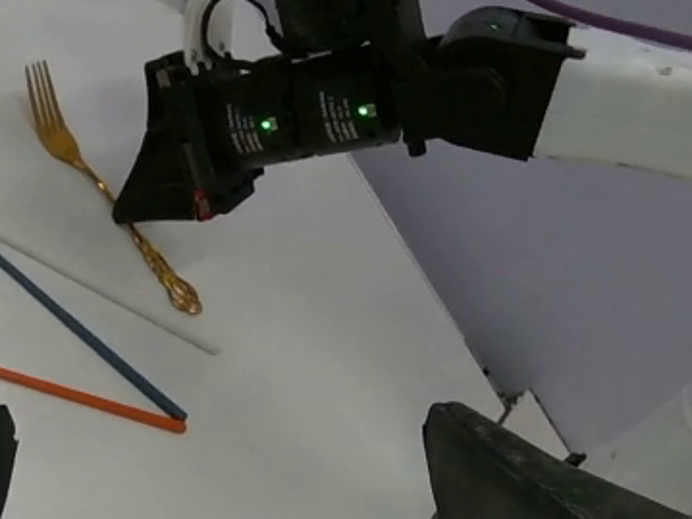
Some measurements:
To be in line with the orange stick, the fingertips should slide 11.5 centimeters left.
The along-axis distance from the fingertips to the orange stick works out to 16.5 centimeters.
